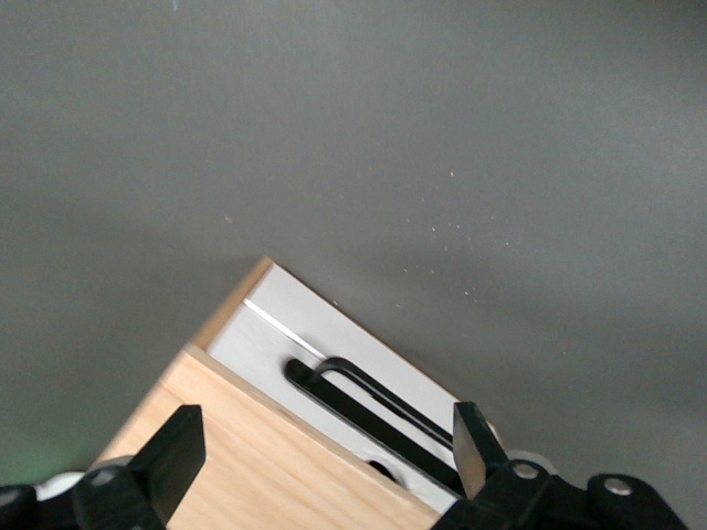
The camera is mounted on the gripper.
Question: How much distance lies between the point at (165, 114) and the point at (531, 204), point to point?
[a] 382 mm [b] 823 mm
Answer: [a] 382 mm

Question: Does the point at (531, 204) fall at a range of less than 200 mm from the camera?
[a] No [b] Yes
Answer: [a] No

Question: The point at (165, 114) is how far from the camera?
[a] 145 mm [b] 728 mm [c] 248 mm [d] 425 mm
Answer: [d] 425 mm

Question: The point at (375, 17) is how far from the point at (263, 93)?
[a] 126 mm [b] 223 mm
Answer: [a] 126 mm

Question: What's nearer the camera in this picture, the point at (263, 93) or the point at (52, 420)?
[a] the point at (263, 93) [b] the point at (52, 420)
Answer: [a] the point at (263, 93)

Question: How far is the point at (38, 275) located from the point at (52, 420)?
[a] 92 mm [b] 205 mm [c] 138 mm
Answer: [b] 205 mm

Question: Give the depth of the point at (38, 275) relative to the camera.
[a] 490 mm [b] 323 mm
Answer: [a] 490 mm

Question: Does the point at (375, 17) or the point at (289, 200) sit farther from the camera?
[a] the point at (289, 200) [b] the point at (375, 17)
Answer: [a] the point at (289, 200)

